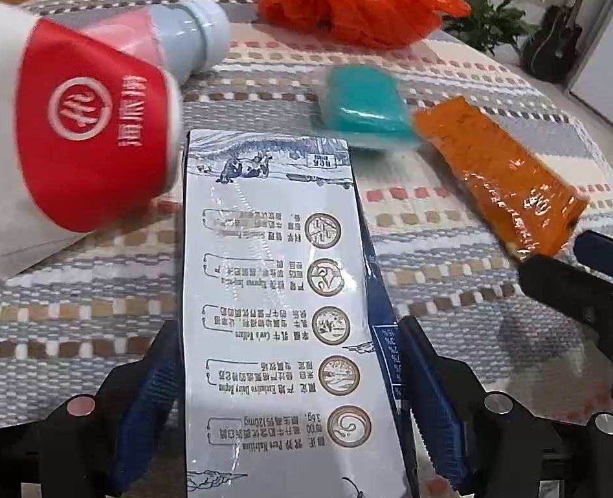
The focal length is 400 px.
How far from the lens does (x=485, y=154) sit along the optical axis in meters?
0.19

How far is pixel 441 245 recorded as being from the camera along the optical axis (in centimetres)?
17.2

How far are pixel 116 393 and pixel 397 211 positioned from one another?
0.14m

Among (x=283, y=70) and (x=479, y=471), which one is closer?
(x=479, y=471)

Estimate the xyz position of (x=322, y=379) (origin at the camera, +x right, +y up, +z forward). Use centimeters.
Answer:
(0.4, -3.4, 10.0)

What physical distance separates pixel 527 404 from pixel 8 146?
0.687ft

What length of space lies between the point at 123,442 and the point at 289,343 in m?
0.05

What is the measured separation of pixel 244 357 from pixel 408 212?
110 mm

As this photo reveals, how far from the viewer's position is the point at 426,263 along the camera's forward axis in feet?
0.54

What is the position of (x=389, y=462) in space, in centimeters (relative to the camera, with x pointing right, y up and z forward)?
(2.1, -5.5, 9.0)

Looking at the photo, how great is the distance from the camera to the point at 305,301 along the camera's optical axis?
0.11 m

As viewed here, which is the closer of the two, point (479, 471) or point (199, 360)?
point (479, 471)

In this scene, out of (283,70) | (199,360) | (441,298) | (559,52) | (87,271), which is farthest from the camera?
(559,52)

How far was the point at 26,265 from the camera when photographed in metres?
0.12

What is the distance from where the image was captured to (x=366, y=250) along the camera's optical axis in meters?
0.12

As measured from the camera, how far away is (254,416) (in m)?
0.09

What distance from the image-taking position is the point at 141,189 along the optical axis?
0.13 metres

